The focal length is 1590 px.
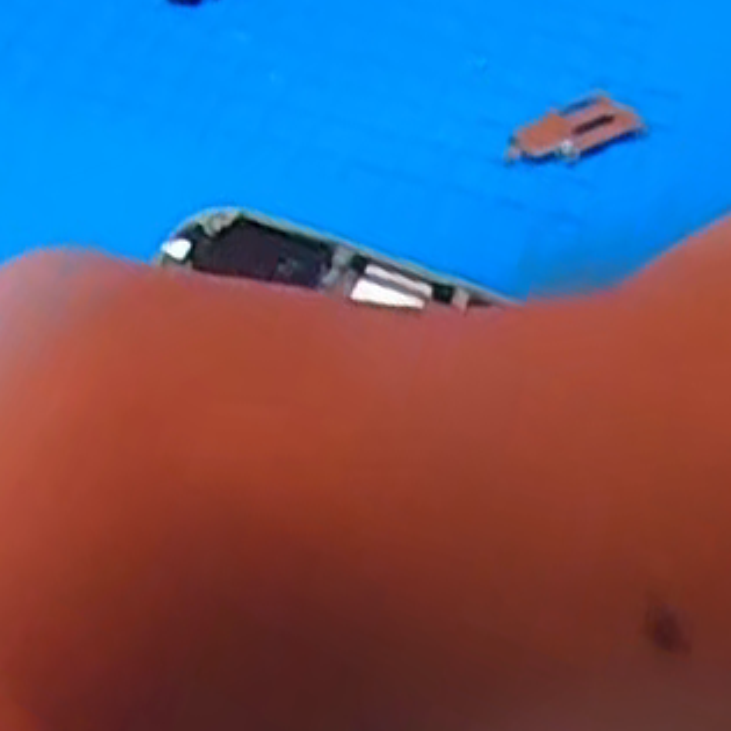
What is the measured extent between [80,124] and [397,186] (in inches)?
2.08

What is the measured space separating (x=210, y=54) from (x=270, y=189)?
3.2cm

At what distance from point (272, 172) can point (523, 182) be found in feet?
0.13

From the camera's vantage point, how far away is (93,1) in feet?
0.89

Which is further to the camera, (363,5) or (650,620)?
(363,5)

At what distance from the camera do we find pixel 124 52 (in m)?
0.26

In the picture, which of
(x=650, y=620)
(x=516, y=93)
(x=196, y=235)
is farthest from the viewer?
(x=516, y=93)

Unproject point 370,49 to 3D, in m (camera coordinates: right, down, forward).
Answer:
(0.001, -0.053, 0.265)

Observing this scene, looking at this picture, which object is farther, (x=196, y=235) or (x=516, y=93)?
(x=516, y=93)

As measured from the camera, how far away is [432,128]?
254mm

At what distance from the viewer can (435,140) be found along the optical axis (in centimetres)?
25.2

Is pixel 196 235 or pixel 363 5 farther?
pixel 363 5

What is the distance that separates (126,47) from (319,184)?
0.146 ft

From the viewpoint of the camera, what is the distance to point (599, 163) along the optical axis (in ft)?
0.81

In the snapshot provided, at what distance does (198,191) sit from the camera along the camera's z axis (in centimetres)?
24.9

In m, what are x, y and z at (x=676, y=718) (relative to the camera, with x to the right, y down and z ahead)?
(0.022, 0.025, 0.111)

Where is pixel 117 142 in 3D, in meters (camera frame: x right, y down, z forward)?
(-0.040, -0.035, 0.253)

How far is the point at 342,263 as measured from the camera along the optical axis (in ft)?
0.74

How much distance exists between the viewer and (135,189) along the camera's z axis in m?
0.25

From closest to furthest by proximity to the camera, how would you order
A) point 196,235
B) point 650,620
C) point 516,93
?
point 650,620
point 196,235
point 516,93

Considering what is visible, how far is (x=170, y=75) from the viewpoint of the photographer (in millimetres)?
261

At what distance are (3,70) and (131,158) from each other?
0.099 feet
